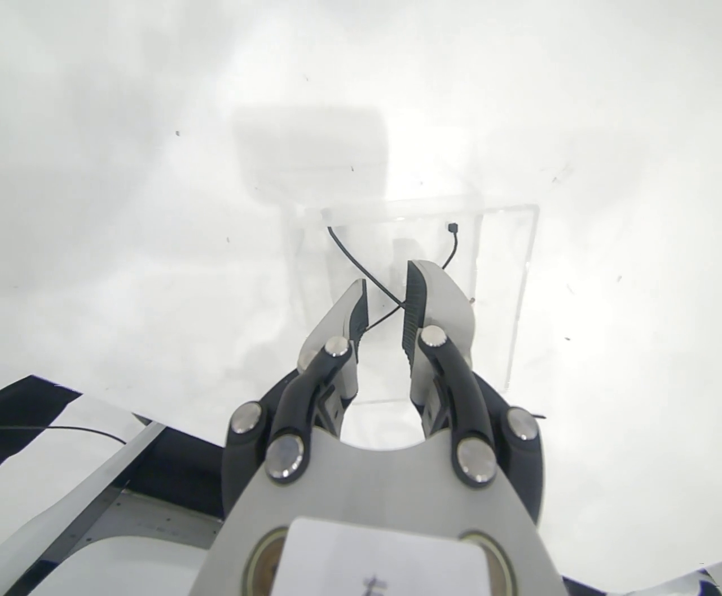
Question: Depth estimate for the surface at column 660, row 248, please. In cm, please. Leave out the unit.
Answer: 14.2

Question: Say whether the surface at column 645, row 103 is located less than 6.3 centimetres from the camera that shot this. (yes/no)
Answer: No.

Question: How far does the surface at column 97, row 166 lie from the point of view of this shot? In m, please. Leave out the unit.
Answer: 0.116

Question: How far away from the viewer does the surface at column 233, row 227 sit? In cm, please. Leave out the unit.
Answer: 12.9

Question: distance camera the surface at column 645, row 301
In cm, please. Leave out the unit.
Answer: 15.6

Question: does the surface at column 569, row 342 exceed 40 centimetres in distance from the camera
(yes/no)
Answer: No.

